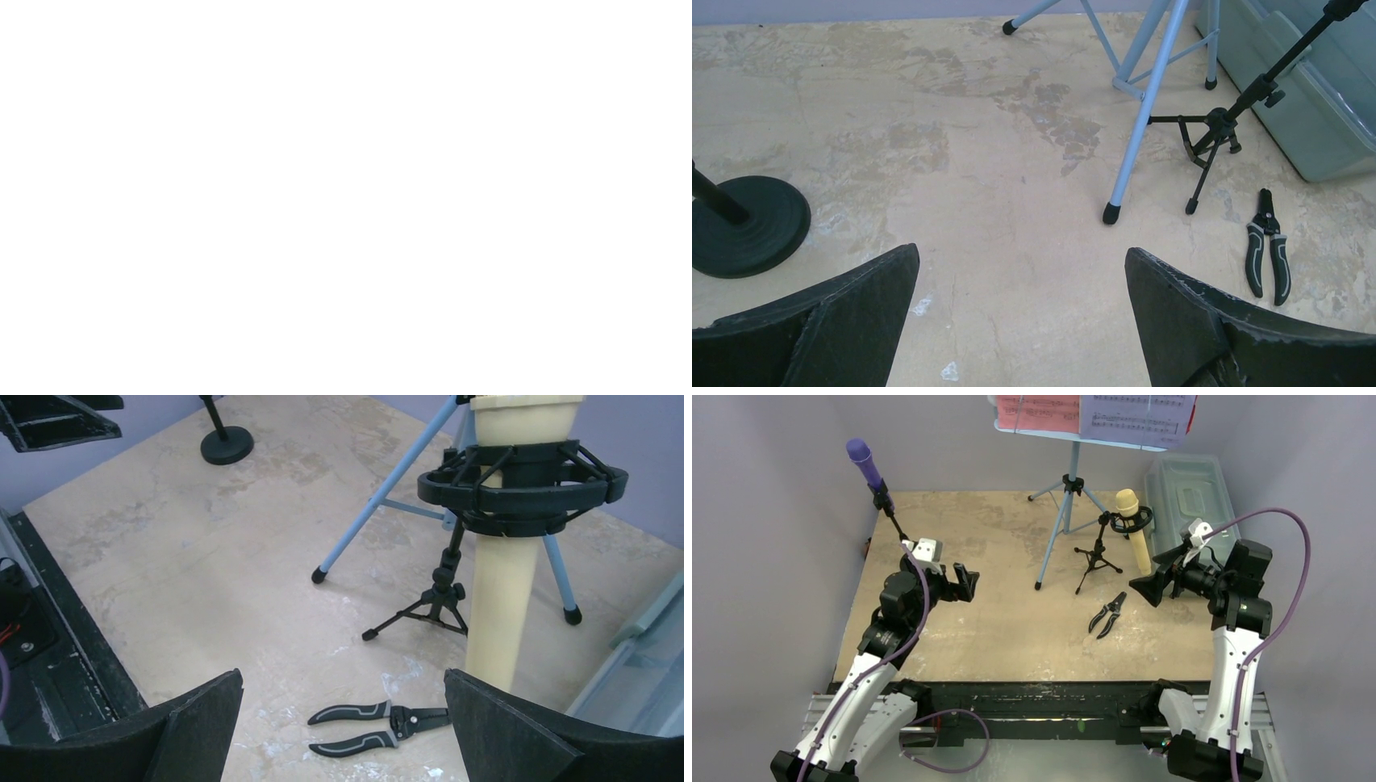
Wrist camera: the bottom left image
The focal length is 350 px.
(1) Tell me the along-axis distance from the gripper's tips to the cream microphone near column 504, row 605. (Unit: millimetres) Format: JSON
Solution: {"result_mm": 59}
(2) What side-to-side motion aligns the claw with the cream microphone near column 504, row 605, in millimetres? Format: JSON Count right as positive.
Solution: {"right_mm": 93}
